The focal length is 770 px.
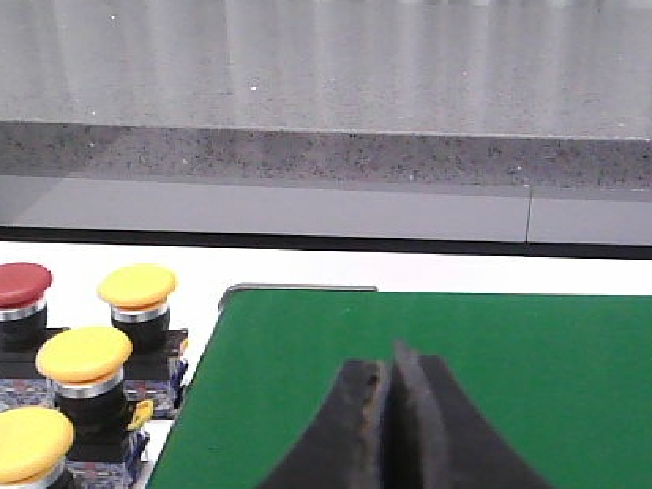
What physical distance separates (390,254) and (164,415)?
22.9 cm

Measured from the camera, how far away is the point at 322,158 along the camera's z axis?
1.857 feet

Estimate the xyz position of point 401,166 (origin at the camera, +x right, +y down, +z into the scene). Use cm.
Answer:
(5.5, -5.7, 56.1)

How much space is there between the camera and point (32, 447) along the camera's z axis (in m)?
0.291

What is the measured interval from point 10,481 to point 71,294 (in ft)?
0.903

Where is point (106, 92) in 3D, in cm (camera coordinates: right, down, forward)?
(-17.6, -12.3, 64.2)

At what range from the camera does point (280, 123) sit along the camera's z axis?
571mm

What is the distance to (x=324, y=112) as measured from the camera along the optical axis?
592mm

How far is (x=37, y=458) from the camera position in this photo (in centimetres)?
28.7

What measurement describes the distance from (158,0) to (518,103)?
60.8 cm

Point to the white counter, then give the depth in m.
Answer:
[68,267], 0.584 m

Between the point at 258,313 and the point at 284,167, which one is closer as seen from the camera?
the point at 258,313

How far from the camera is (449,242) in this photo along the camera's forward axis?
59.2 cm

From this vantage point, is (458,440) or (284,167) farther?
(284,167)

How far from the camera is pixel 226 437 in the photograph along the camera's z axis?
0.300 m

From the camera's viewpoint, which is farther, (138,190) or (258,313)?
(138,190)

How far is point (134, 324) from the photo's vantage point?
0.400 meters

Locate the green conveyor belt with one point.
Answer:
[543,391]

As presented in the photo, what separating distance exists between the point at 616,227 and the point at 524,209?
0.232 feet
